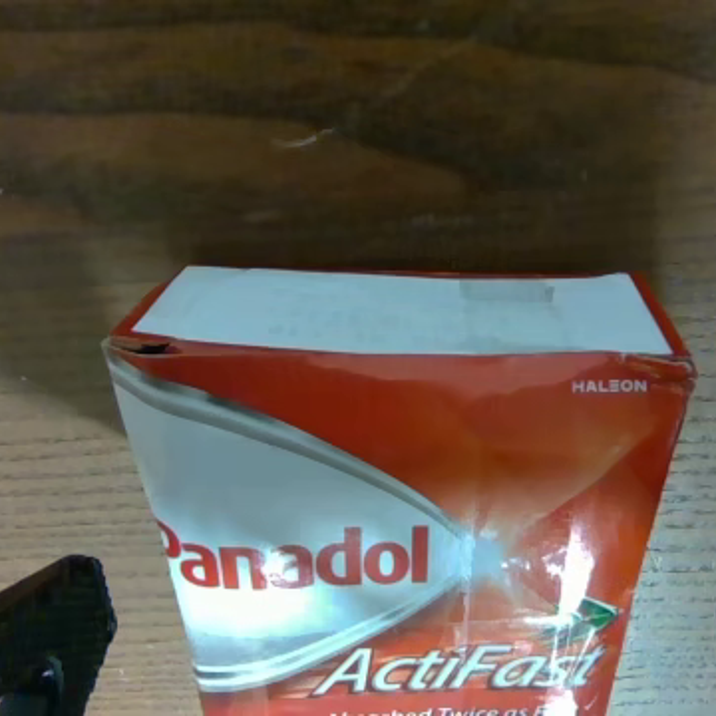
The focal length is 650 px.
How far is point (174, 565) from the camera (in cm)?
8.4
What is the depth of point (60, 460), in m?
0.120
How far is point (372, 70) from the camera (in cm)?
9.3
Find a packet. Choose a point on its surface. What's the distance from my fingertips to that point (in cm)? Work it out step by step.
Where the fingertips would meet: at (394, 587), depth ≈ 9.5 cm
Packet: at (402, 430), depth ≈ 7.6 cm
Ahead = object depth - fingertip depth = 7.6 - 9.5 = -1.9 cm
Right of the fingertips ≈ 0.1 cm
Down from the fingertips ≈ -2.5 cm
Straight-line distance = √(ahead² + right² + down²) = √((-1.9)² + 0.1² + (-2.5)²) = 3.1 cm
